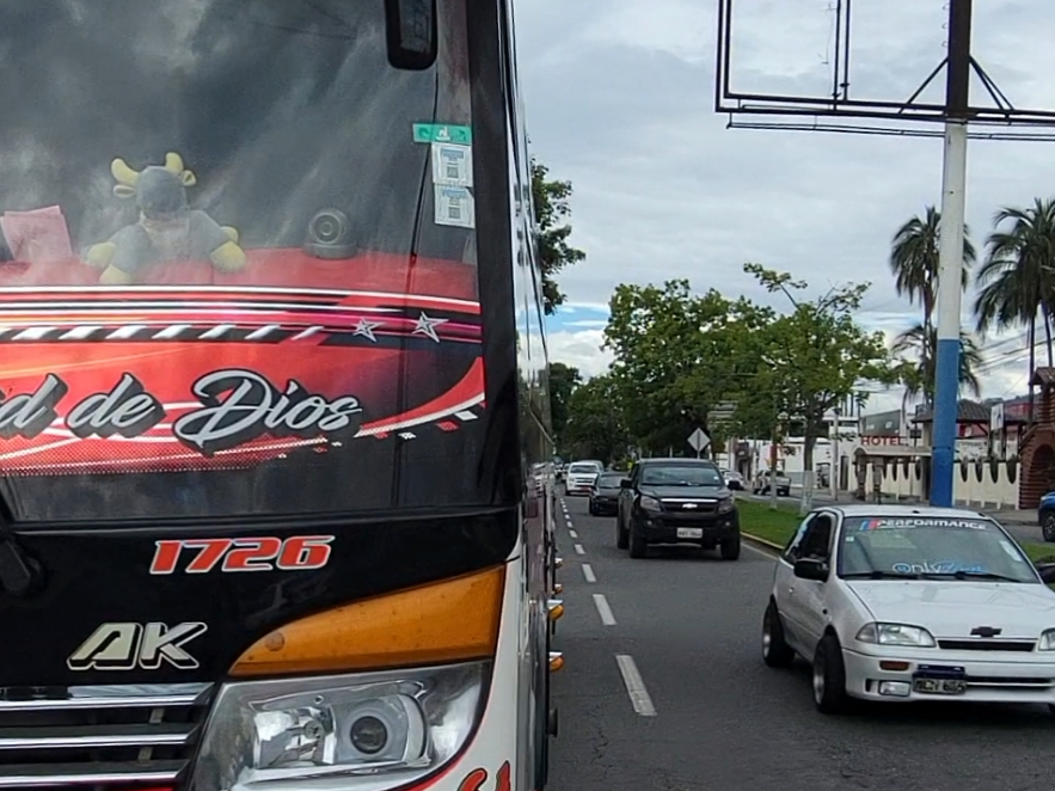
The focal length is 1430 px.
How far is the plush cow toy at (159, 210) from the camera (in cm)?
270.9
